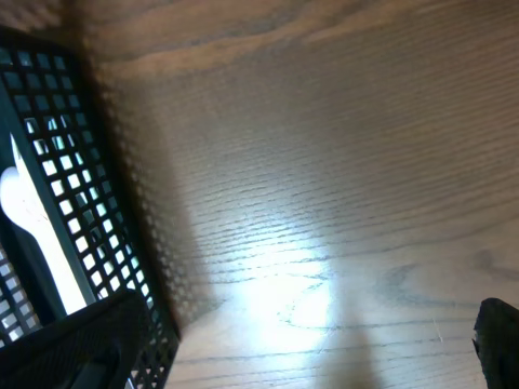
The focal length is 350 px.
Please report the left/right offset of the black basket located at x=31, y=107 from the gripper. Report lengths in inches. Left 6.0 inches
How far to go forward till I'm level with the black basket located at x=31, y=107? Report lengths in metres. About 0.119 metres
